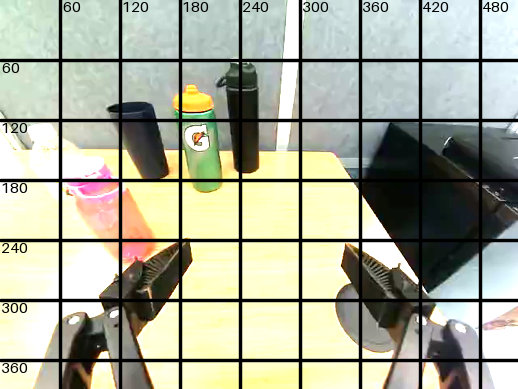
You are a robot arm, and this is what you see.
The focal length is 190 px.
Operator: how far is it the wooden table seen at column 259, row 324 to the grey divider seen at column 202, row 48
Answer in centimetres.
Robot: Approx. 61.3 centimeters
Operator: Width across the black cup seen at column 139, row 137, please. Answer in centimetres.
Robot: Approx. 8.4 centimeters
